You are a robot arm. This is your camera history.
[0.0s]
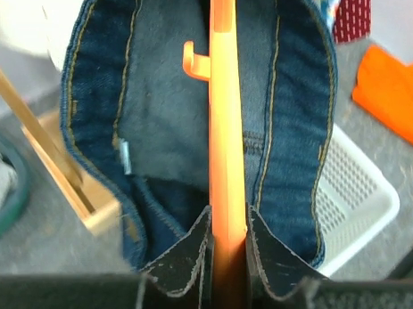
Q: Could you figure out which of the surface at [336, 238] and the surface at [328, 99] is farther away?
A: surface at [336, 238]
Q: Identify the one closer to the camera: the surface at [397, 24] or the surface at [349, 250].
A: surface at [349, 250]
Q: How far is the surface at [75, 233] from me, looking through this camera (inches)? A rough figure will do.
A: 24
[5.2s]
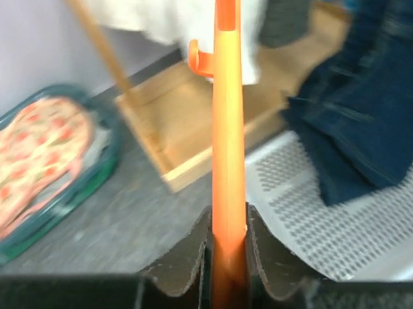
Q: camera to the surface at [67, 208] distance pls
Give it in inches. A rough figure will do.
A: 25
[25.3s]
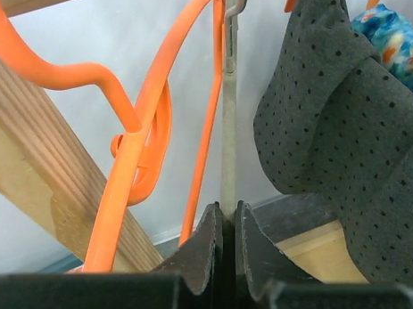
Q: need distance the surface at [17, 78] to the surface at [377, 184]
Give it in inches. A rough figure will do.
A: 11
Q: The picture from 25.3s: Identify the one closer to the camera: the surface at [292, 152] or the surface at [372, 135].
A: surface at [372, 135]
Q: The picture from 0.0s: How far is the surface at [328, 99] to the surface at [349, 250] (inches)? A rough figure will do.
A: 15
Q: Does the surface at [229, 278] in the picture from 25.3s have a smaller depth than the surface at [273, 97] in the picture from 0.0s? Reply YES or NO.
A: YES
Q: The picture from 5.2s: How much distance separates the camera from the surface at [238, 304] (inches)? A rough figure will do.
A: 4
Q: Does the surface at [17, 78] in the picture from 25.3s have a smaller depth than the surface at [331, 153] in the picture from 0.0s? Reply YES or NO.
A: YES
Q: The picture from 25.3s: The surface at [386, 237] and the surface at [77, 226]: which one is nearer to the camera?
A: surface at [77, 226]
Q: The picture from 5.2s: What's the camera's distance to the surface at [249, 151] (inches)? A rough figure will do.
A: 27
